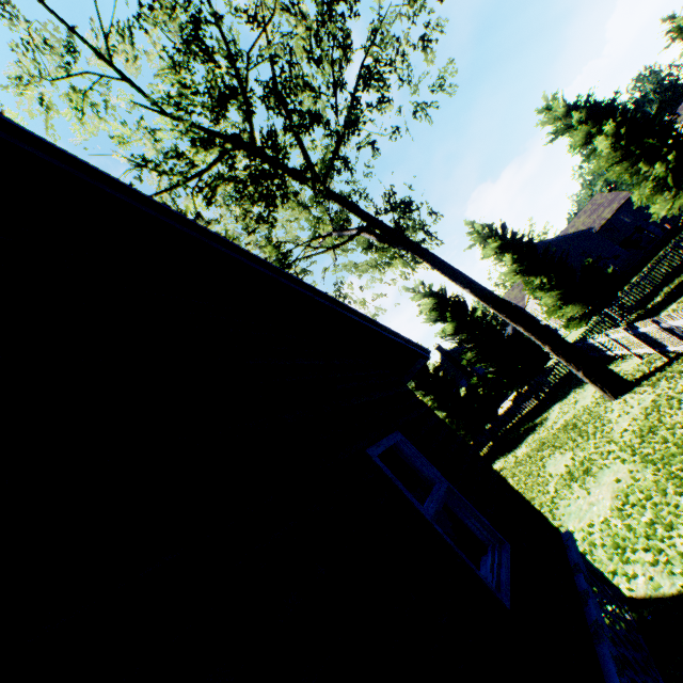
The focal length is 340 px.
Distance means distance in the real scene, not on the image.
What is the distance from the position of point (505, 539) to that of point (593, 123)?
98.8ft

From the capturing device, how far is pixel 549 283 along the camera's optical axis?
79.3ft

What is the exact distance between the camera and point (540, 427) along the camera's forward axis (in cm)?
1669

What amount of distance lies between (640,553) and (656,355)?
8.78 meters

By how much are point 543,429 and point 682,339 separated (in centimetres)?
875

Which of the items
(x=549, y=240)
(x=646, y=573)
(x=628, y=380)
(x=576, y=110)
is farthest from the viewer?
(x=549, y=240)

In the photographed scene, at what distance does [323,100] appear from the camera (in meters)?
15.9

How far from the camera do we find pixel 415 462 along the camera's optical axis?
12.9 ft

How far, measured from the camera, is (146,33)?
11539 millimetres

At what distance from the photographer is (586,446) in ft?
32.0

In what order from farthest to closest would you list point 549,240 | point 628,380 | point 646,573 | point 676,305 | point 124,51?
point 549,240
point 676,305
point 124,51
point 628,380
point 646,573

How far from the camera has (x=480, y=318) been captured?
2422cm

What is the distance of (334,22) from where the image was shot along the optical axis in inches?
421

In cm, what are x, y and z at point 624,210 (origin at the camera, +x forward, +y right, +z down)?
(4953, 4110, -1896)

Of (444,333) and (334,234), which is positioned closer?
(334,234)

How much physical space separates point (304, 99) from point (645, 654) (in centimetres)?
1580

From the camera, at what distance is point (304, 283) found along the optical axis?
452 cm

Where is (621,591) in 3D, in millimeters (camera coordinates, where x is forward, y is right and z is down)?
(4602, 3775, 3372)

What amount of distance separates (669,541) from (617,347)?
1119cm

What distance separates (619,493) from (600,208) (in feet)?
203

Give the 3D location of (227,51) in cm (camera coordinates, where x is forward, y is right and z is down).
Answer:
(1190, -396, -1010)

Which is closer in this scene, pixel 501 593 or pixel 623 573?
pixel 501 593

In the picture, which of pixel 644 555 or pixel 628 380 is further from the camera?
pixel 628 380
